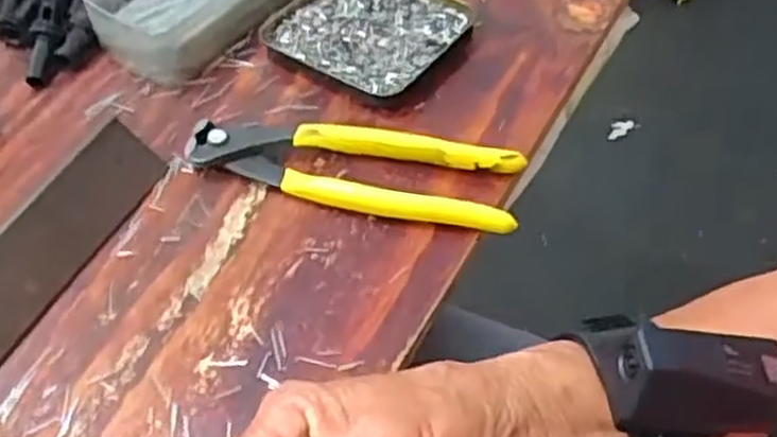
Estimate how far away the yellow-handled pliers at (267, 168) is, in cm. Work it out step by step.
Opposite edges: (195, 125), (522, 170)
Actual size across the view ≈ 16.8 cm
Apparent size = sqrt((522 - 195)^2 + (170 - 125)^2) = 330 px
Focal length ≈ 800 px
Depth = focal length * actual size / apparent size = 800 * 16.8 / 330 = 40.7 cm
